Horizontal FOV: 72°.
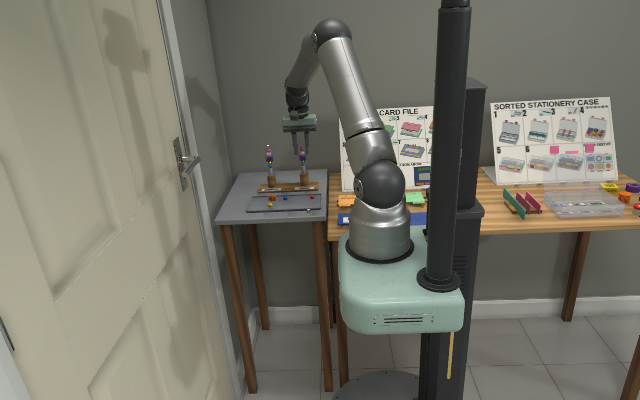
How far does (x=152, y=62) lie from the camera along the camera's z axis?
1.083 m

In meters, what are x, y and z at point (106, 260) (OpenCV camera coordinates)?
(-0.405, 0.115, 0.835)

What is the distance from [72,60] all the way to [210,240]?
0.781m

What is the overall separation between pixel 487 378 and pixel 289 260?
93.9 centimetres

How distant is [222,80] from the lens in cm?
165.2

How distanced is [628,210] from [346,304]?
101.1 cm

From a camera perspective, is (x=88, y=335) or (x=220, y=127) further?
(x=220, y=127)

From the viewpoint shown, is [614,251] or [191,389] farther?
[614,251]

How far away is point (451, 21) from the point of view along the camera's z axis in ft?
2.280

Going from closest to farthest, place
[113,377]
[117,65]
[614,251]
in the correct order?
[113,377], [117,65], [614,251]

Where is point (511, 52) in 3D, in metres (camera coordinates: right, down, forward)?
(0.688, -0.530, 1.583)

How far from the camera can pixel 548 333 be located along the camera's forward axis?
6.399 feet

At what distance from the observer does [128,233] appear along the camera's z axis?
36.43 inches

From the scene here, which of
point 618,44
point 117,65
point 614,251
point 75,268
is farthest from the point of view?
point 614,251

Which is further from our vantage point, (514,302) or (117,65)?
(514,302)

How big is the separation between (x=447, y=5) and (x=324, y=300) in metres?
1.093

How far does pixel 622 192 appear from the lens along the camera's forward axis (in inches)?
55.02

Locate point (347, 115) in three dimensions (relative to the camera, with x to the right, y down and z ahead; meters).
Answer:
(0.062, -0.190, 0.993)

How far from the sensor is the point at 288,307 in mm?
2070

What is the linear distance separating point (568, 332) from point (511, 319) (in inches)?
9.19

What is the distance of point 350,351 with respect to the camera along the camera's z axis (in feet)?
6.306

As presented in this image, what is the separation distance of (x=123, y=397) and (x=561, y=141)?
1.553m

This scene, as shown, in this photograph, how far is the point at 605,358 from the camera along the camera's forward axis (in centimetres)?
180.2
